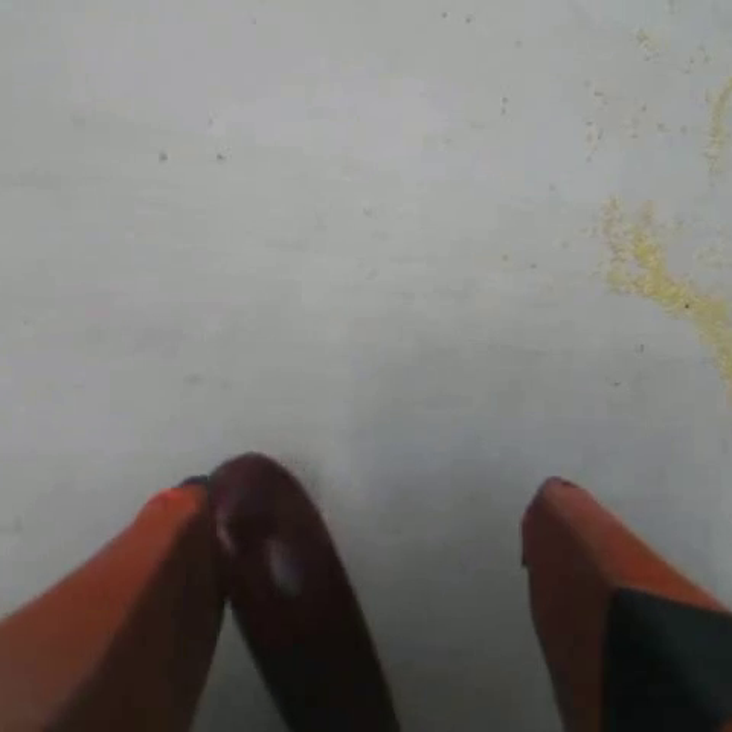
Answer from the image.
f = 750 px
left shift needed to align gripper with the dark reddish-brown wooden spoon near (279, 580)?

Yes.

